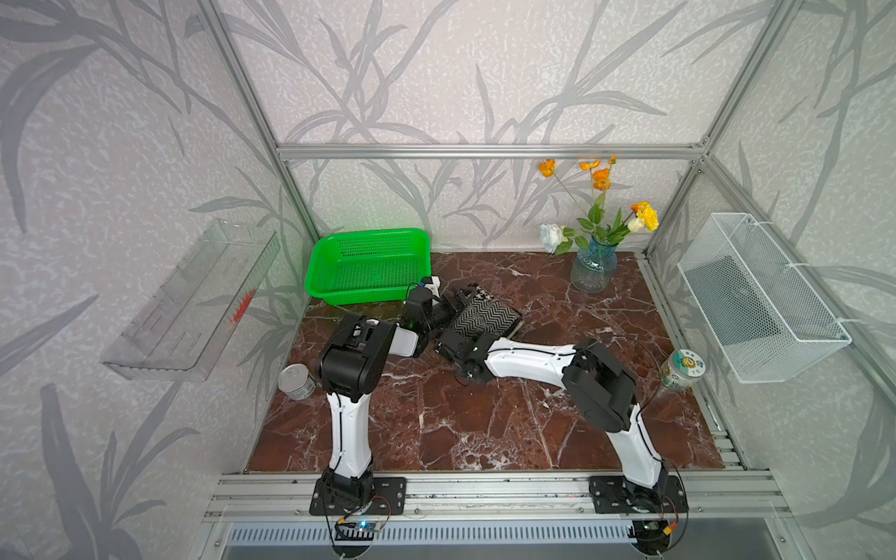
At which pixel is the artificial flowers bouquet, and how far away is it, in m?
(605, 224), 0.984 m
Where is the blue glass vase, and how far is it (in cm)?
(593, 267), 103.2 cm
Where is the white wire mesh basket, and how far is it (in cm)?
(723, 266), 94.3 cm
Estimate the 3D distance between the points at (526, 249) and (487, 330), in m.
0.438
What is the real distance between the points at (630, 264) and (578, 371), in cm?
82.3
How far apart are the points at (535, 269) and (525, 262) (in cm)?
4.7
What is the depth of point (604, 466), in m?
0.799
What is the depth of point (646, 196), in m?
1.113
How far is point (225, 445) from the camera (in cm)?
79.2
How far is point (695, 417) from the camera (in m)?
0.865
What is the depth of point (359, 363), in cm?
55.1
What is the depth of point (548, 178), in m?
1.044
